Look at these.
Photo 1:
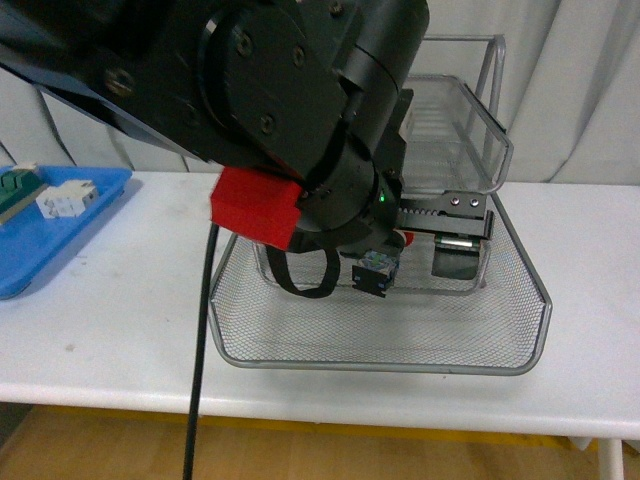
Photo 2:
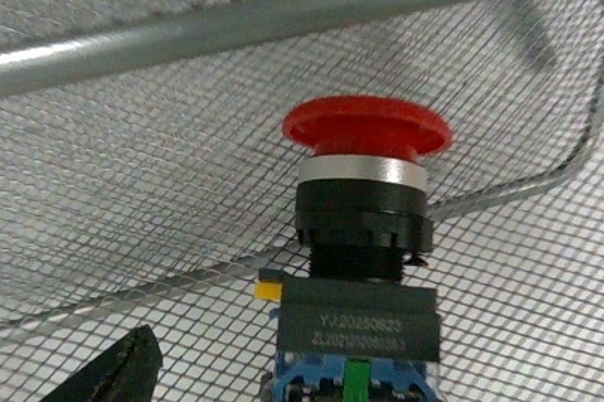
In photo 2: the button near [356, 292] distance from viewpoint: 11 cm.
